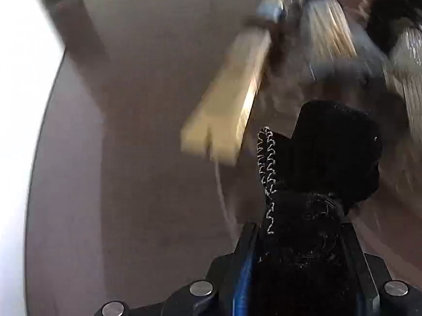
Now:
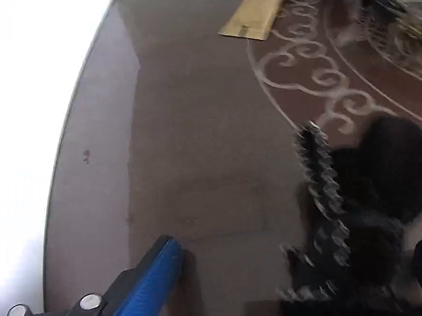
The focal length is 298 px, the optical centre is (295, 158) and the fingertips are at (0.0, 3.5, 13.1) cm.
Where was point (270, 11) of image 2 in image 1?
[243, 111]
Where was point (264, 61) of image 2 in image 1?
[233, 193]
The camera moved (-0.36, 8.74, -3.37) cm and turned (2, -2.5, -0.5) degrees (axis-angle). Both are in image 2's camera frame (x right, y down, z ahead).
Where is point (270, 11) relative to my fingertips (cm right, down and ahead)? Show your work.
Match in image 1: (243, 111)
Lens distortion: too large to triangulate
Depth by eye ≈ 20.1 cm
Right of the camera ≈ -1.8 cm
Down from the camera ≈ -10.9 cm
From the fingertips = (right, down, depth) - fingertips = (-1.8, -10.9, 20.1) - (0.0, 3.5, 13.1) = (-1.8, -14.4, 7.0) cm
If I closed now, would that point be between the fingertips? no
